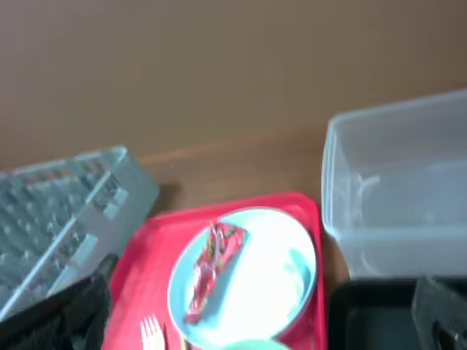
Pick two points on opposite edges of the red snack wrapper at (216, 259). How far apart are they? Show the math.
Real size ≈ 13.1 cm
Endpoints: (192, 323), (230, 225)
Size in the image = √((230 − 192)² + (323 − 225)²) = 105 px
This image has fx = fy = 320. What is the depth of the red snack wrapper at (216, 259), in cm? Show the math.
Depth = focal length × real size ÷ size in the image = 320 × 13.1 ÷ 105 = 39.9 cm
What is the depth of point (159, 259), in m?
0.460
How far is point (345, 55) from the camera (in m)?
0.515
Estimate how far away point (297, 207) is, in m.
0.439
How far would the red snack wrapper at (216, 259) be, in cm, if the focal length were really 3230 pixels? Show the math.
Depth = focal length × real size ÷ size in the image = 3230 × 13.1 ÷ 105 = 403.0 cm
